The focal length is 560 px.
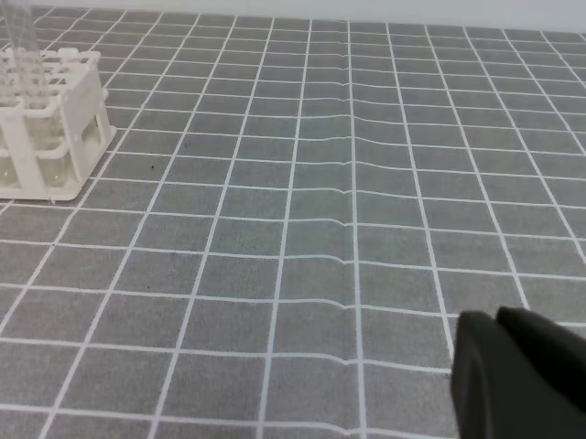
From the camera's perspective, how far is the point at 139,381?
26.6 centimetres

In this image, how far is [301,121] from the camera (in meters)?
0.486

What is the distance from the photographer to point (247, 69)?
0.574 metres

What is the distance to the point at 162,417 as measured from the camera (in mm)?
251

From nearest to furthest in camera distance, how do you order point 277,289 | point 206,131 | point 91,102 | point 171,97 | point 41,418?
1. point 41,418
2. point 277,289
3. point 91,102
4. point 206,131
5. point 171,97

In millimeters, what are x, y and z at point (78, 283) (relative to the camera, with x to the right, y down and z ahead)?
(-117, 28, 319)

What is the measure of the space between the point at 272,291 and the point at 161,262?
2.80 inches

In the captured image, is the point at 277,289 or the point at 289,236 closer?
the point at 277,289

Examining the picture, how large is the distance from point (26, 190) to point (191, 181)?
4.35 inches

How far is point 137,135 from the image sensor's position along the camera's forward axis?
0.458 metres

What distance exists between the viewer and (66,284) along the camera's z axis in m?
0.318

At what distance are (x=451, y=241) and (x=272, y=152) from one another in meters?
0.160

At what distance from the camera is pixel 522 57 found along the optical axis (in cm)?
62.1

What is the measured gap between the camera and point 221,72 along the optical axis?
22.28 inches

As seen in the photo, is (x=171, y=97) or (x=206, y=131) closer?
(x=206, y=131)

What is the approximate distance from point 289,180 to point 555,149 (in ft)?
0.734

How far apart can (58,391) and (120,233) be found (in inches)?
4.74

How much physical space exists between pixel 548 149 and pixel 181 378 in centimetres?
35.3

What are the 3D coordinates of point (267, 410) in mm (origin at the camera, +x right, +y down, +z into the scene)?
(-7, 80, 255)

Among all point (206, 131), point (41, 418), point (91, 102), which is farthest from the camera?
point (206, 131)

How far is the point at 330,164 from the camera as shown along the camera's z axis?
0.430 meters

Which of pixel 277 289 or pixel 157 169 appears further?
pixel 157 169

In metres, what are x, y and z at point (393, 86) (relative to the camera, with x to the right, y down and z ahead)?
(0.108, -0.146, 0.549)
